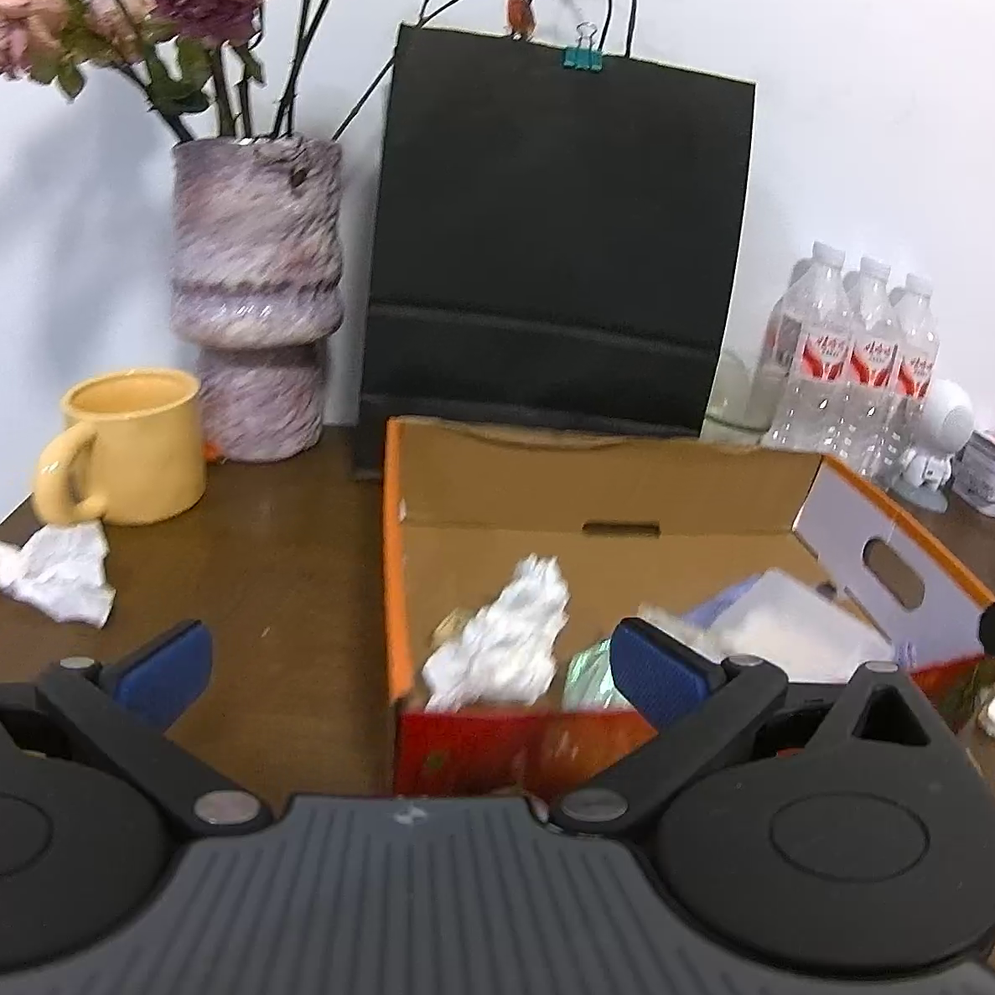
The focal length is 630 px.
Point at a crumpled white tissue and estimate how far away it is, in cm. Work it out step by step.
Position in the image: (503, 639)
Endpoints: (472, 615), (547, 689)
Size in pixels = √((547 − 472)² + (689 − 615)²) = 105 px
Actual size ≈ 4.5 cm
Distance from the camera = focal length × actual size / size in pixels = 630 × 4.5 / 105 = 27.0 cm
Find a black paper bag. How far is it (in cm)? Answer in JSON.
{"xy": [549, 245], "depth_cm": 39.3}
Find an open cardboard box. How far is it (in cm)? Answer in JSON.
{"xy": [599, 488], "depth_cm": 40.1}
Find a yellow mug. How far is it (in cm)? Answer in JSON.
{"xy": [131, 446], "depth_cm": 35.2}
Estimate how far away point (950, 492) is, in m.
0.541
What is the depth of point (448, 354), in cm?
42.6
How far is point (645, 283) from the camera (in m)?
0.394
